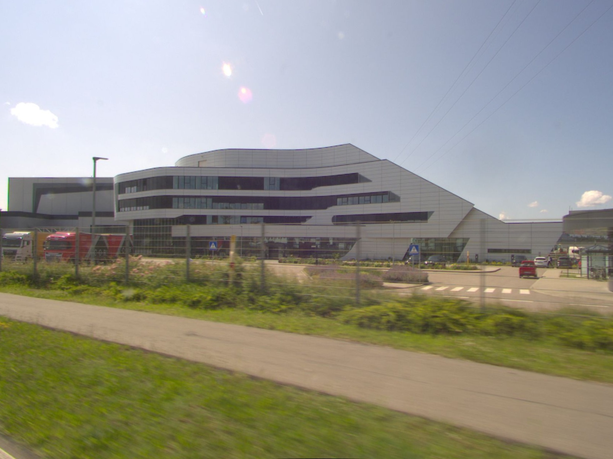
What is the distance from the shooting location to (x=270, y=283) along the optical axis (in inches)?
383

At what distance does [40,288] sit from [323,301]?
10.6 metres

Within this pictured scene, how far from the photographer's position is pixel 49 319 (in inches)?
295

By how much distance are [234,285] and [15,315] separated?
451 cm

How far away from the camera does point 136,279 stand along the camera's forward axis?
38.0 ft

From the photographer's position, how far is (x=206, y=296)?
30.2 feet

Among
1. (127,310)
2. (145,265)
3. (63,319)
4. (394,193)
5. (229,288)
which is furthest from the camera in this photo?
(394,193)

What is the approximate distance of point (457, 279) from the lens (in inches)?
1293

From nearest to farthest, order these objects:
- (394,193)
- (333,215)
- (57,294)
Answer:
1. (57,294)
2. (394,193)
3. (333,215)

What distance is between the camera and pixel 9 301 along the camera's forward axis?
9979 millimetres

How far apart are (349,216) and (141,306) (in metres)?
67.9

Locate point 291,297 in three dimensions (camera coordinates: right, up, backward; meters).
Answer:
(-0.34, -1.50, -8.68)

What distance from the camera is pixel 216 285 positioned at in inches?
391

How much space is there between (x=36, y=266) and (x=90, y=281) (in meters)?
3.50

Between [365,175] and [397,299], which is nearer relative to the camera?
[397,299]

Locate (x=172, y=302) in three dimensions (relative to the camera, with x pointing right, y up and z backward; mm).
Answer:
(-3366, -1777, -9546)

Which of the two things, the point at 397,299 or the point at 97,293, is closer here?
the point at 397,299

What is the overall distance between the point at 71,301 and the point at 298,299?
20.3ft

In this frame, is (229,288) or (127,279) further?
(127,279)

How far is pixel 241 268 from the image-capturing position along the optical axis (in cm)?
1041

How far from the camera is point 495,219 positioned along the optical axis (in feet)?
201

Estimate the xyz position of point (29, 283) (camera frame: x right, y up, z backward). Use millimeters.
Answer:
(-9974, -1865, -13820)

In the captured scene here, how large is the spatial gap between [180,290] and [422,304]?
6083 millimetres
